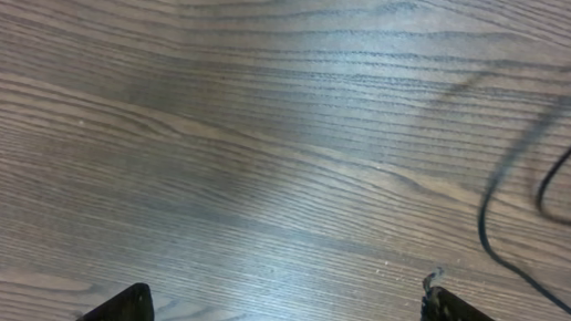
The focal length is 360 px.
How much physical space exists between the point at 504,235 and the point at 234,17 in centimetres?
28.6

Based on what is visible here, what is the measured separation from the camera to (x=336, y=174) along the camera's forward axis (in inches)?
11.37

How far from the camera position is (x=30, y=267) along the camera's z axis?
0.30 metres

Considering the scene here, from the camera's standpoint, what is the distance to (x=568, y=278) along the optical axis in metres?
0.32

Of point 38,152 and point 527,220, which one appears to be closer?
point 38,152

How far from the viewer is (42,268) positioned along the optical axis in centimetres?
30.1

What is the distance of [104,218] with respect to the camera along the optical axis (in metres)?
0.29

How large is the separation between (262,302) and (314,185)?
0.12 metres

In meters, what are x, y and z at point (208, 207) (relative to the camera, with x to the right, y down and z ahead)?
(-0.062, 0.038, 0.293)

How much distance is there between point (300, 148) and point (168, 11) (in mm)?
136

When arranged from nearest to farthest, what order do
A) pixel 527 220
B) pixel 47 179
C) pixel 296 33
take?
1. pixel 296 33
2. pixel 47 179
3. pixel 527 220

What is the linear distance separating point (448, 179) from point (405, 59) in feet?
0.34

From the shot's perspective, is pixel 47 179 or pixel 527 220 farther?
pixel 527 220

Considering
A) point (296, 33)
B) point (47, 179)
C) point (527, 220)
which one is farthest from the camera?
point (527, 220)

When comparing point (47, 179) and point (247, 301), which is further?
point (247, 301)

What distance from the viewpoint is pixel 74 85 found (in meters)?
0.27

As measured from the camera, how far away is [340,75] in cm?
27.1

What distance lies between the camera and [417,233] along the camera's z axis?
0.996 ft

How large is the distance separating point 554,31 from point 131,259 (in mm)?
380

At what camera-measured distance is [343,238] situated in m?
0.30

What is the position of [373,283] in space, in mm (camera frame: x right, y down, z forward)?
(79, 110, 314)

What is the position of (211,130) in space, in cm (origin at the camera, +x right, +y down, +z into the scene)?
(-5.6, -2.3, 27.8)

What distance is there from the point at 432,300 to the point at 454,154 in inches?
8.95
